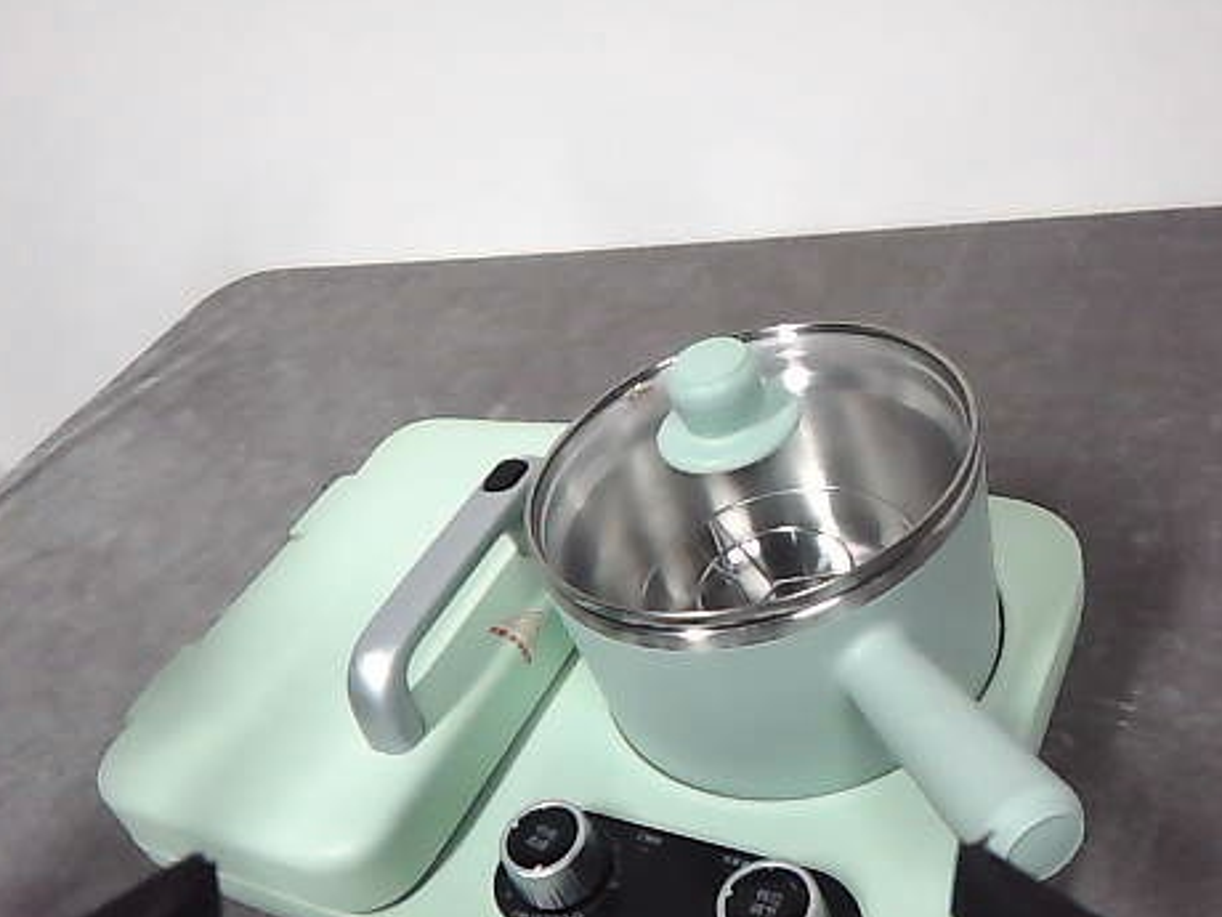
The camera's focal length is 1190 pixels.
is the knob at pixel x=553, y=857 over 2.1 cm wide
yes

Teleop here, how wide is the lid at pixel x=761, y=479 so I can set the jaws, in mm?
I'd estimate 95 mm.

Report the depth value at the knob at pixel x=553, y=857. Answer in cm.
Somewhere near 40.8 cm.

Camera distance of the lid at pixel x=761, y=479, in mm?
The camera is 411 mm from the lid at pixel x=761, y=479.

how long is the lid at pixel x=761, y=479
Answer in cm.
Estimated 14.9 cm.

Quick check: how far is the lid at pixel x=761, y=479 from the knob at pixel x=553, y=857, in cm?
The distance is about 14.8 cm.

